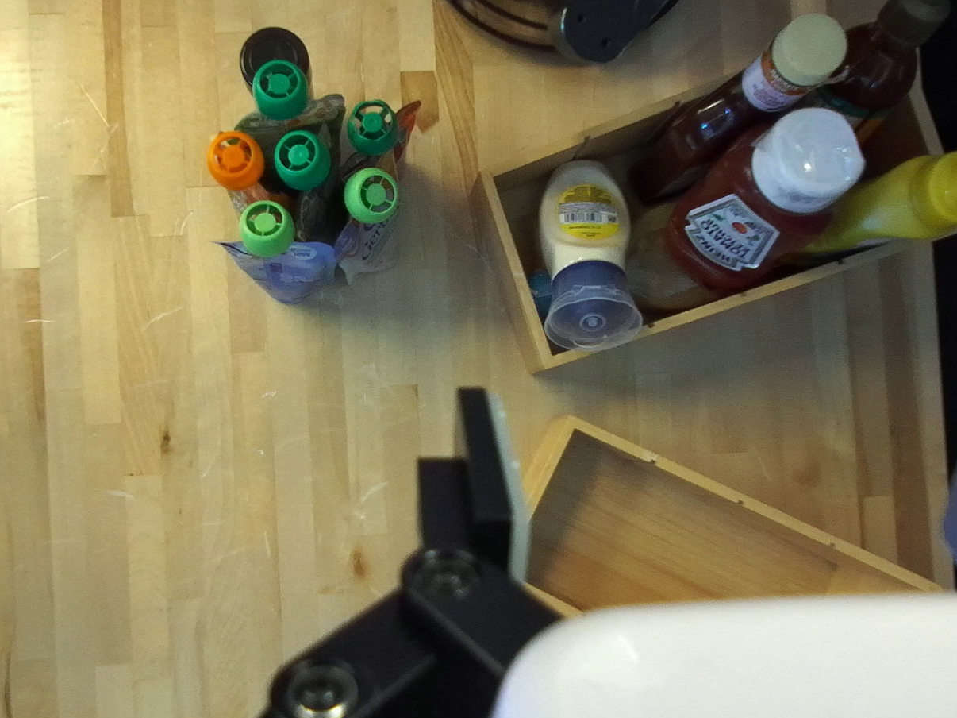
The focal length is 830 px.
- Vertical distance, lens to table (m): 0.637
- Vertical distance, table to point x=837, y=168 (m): 0.202
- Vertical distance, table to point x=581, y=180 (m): 0.052
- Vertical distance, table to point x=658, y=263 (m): 0.049
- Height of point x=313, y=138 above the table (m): 0.158
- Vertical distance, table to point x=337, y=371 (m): 0.000
